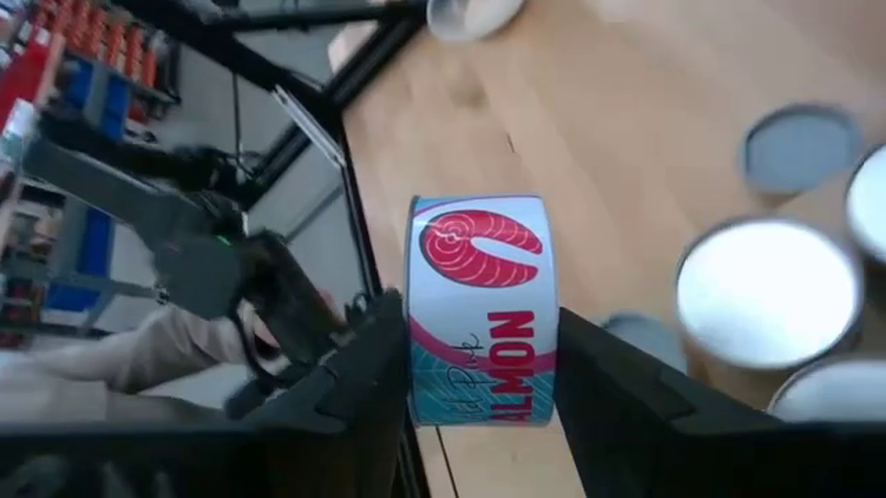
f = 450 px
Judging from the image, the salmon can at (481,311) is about 5 centimeters long.
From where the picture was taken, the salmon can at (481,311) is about 9 centimeters away.
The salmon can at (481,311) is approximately 3 centimeters in width.
